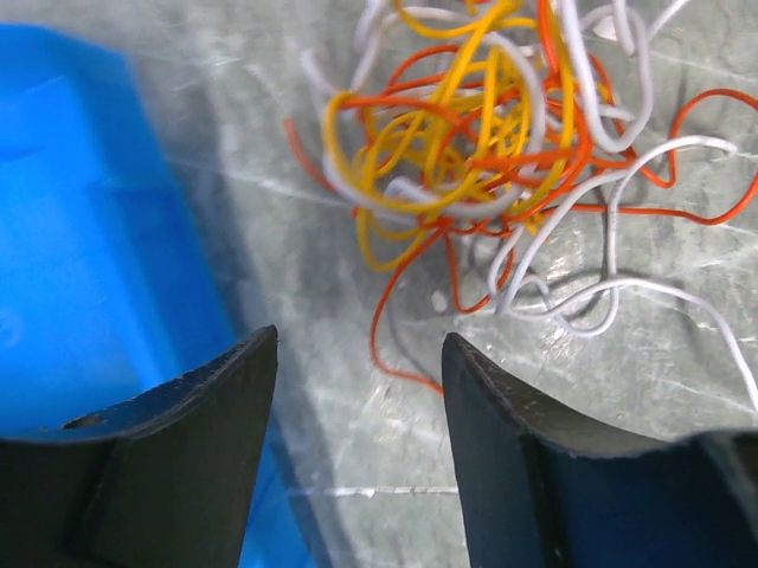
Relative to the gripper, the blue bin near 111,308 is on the left.
